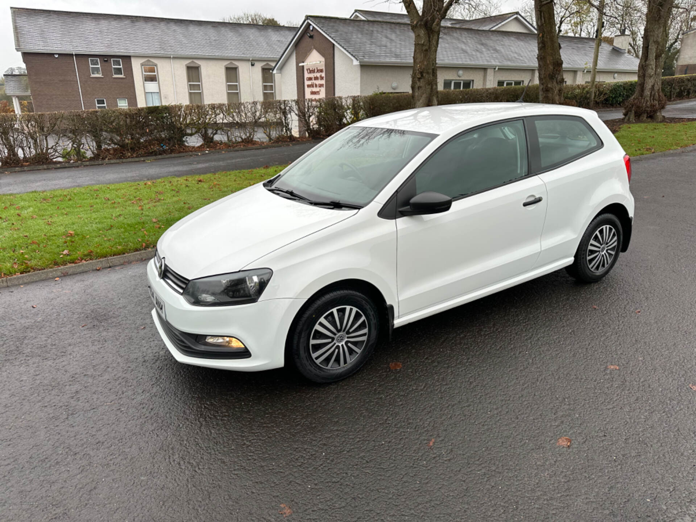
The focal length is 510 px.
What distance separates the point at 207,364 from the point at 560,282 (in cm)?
384

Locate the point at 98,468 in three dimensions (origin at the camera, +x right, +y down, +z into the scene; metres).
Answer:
(-1.47, 1.23, 2.98)

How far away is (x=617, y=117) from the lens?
24.4 metres

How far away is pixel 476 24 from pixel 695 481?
45.6m

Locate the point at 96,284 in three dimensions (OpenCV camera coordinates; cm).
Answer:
(-296, 27, 594)

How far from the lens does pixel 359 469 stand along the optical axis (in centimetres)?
291

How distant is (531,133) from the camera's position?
4.55 m

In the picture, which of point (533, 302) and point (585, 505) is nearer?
point (585, 505)

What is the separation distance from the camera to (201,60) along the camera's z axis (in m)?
37.2

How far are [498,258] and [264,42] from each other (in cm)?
4090

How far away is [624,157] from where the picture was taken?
5.11 m

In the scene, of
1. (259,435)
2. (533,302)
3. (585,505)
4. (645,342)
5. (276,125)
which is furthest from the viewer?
(276,125)

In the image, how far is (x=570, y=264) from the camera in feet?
16.3

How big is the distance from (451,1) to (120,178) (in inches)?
413

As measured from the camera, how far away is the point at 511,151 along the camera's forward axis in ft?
14.4

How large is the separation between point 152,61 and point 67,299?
1420 inches

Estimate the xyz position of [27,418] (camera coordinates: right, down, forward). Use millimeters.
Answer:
(-2203, 1086, 3475)

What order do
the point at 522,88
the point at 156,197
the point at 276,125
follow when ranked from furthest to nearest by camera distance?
the point at 522,88 > the point at 276,125 > the point at 156,197

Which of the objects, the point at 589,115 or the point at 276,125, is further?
the point at 276,125

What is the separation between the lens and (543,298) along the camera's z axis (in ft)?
16.5

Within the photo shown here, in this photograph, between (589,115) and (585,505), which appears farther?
(589,115)

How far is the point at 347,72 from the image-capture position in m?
26.5

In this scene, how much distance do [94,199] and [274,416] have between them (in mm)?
8475
